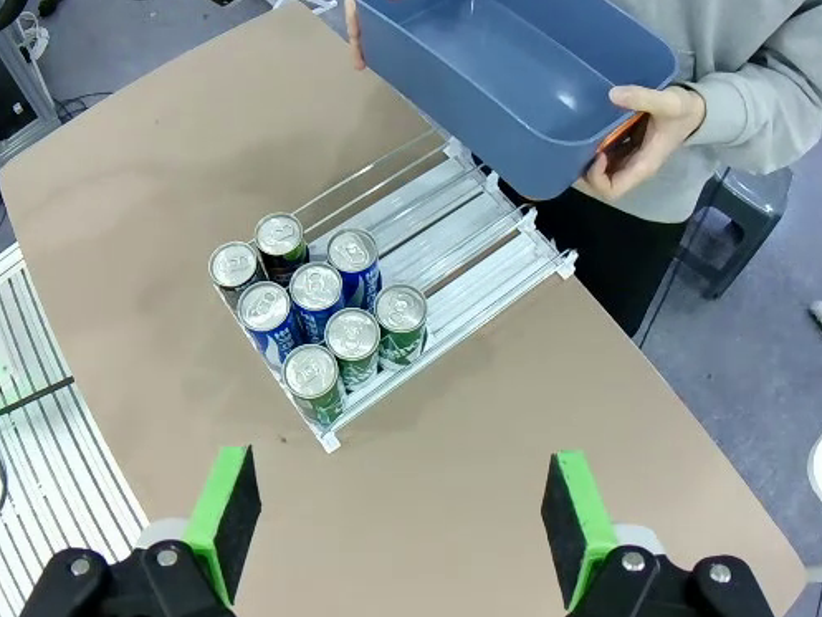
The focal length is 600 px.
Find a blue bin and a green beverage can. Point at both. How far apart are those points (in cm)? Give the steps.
Blue bin: at (497, 43), depth ≈ 60.2 cm
Green beverage can: at (353, 333), depth ≈ 55.5 cm
Gap across the image ≈ 34.6 cm
Depth gap = 60.2 - 55.5 = 4.7 cm
Total distance = √(gap across the image² + depth gap²) = √(34.6² + 4.7²) = 34.9 cm
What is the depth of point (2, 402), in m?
0.79
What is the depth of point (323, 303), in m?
0.57
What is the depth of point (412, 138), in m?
0.82
